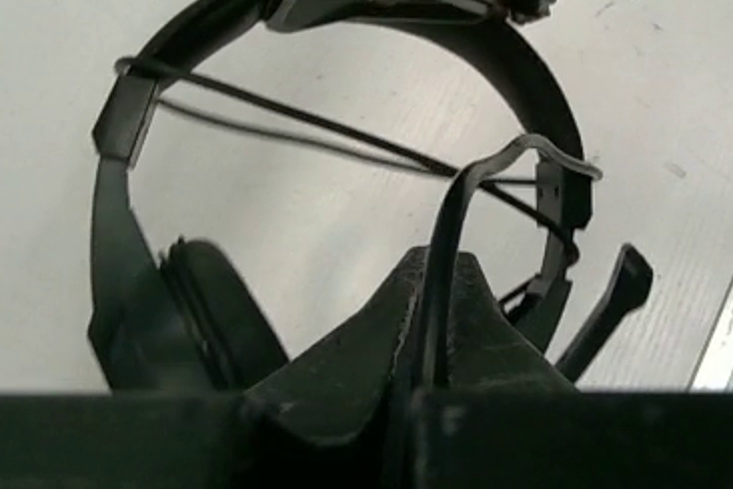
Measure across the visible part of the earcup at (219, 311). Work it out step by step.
Physical span: about 1.9 cm
Edge pixels: (191, 327), (248, 295)
Apparent span = sqrt((248 - 191)^2 + (327 - 295)^2) = 65 px
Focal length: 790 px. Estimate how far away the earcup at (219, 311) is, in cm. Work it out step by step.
Distance from the camera = focal length * physical span / apparent span = 790 * 1.9 / 65 = 23.1 cm
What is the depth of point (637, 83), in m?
0.507
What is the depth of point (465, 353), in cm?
9.3
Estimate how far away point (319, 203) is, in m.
0.482
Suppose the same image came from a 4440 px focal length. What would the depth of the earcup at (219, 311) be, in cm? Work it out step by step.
Distance from the camera = focal length * physical span / apparent span = 4440 * 1.9 / 65 = 129.8 cm
